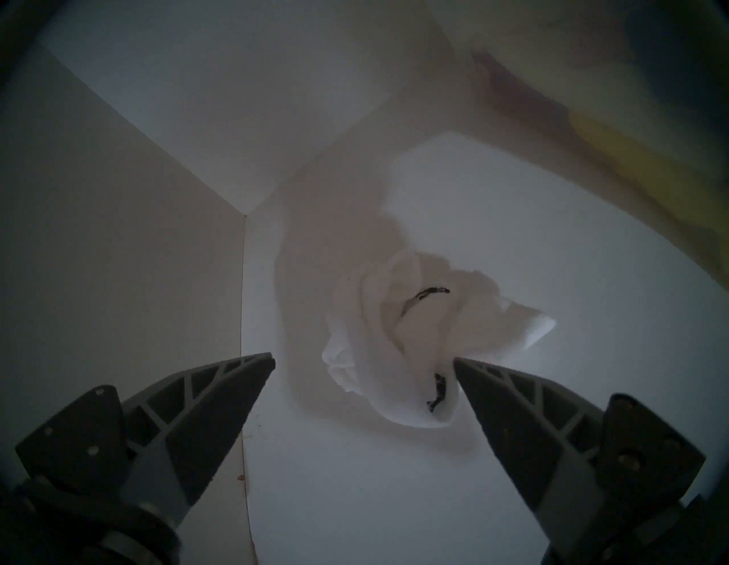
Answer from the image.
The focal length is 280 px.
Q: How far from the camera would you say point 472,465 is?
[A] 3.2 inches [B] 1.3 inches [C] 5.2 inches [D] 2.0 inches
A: C
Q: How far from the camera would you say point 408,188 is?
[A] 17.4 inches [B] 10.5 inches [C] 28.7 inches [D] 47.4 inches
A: B
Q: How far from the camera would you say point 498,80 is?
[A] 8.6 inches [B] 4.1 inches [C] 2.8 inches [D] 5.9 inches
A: A
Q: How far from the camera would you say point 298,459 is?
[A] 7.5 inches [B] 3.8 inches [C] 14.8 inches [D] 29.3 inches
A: A
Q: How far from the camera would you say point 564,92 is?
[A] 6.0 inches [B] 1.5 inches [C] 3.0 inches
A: A
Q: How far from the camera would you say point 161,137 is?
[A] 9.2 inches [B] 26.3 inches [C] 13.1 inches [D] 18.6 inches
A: C
